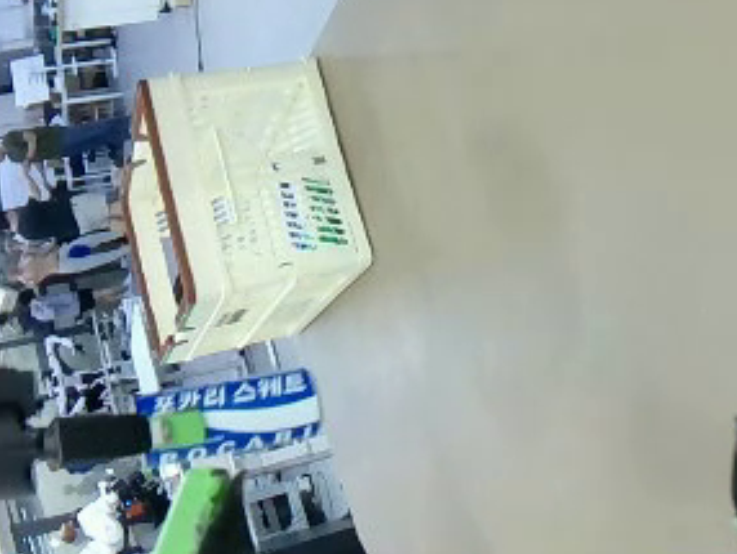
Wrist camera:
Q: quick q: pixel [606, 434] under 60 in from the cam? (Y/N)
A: Y
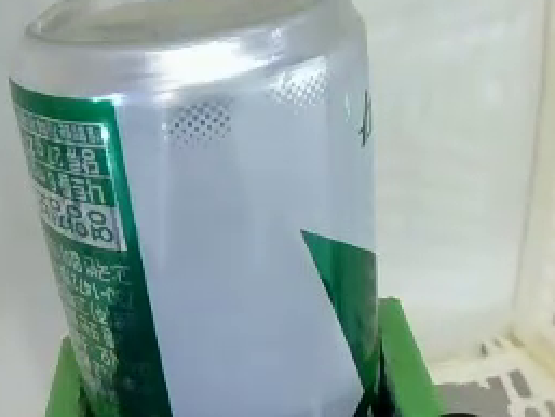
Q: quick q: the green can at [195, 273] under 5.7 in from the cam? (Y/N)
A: Y
